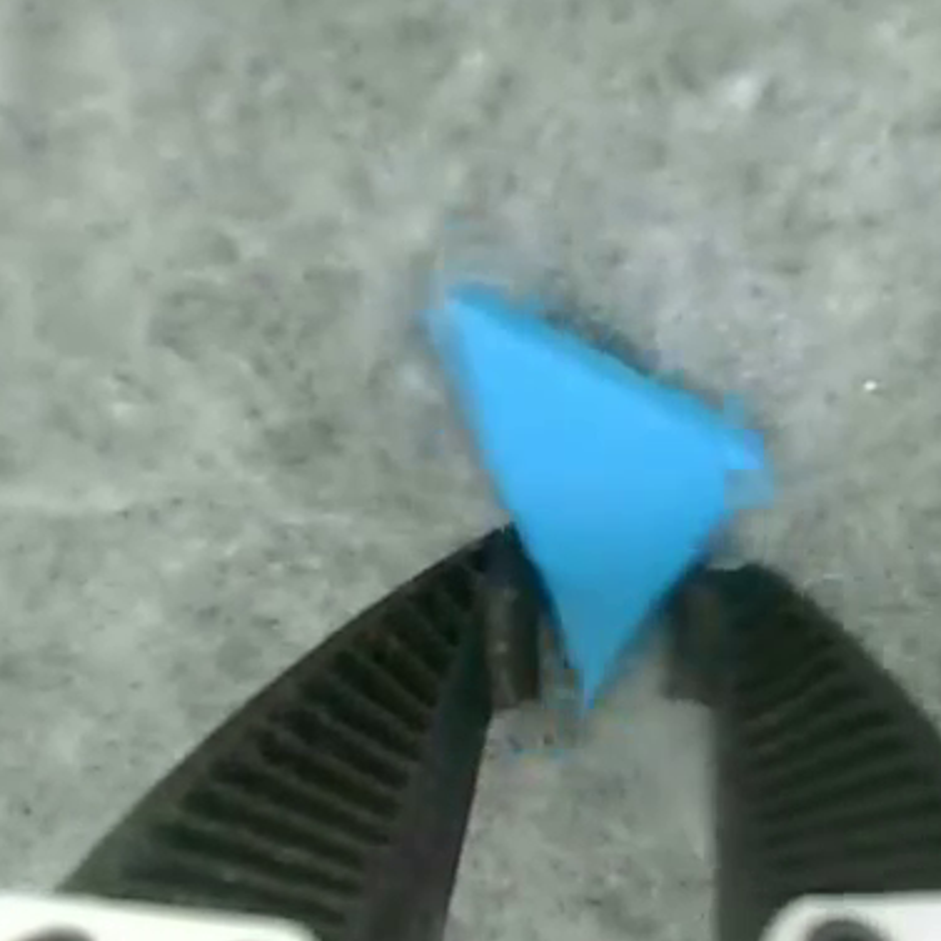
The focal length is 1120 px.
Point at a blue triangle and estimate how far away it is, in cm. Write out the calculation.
Position in the image: (602, 463)
Edge pixels: (502, 504), (732, 407)
Apparent span = sqrt((732 - 502)^2 + (504 - 407)^2) = 250 px
Actual span: about 2.5 cm
Distance from the camera = focal length * actual span / apparent span = 1120 * 2.5 / 250 = 11.2 cm
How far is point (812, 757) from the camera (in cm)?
9.5
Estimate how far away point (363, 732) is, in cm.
9.5
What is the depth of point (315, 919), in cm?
7.9
